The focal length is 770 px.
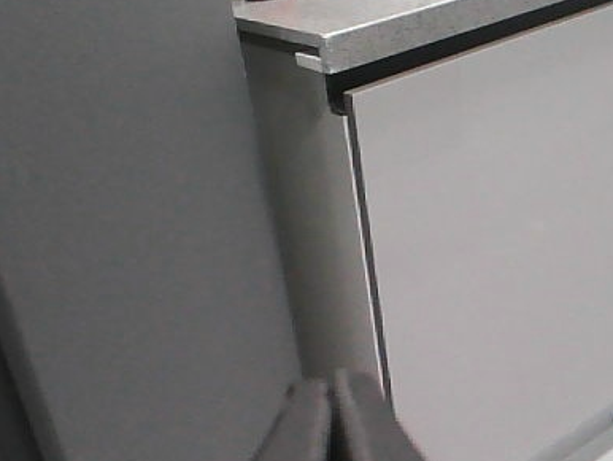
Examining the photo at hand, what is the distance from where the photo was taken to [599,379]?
51.19 inches

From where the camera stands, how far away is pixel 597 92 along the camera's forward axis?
1.081 m

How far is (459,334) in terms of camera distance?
1057 millimetres

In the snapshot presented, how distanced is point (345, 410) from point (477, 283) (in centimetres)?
97.7

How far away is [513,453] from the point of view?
1.209 meters

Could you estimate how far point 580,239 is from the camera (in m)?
1.158

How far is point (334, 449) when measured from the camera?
94 millimetres

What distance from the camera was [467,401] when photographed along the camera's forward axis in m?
1.107

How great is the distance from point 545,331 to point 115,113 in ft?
2.603

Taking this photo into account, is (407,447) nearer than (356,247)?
Yes

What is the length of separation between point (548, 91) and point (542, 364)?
0.428 meters

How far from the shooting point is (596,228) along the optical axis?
1.175 m

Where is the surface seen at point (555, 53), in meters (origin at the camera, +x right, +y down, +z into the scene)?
(0.326, -0.232, 1.007)

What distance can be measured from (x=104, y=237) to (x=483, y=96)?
53.0cm

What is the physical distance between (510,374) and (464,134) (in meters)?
0.398

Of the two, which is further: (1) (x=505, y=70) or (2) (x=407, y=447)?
(1) (x=505, y=70)

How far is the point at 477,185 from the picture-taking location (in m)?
0.996

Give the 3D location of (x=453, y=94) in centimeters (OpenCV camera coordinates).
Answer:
(17.7, -16.4, 92.9)

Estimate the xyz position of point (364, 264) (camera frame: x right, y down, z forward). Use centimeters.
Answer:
(6.9, 4.1, 92.6)

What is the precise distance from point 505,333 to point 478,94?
0.363 m
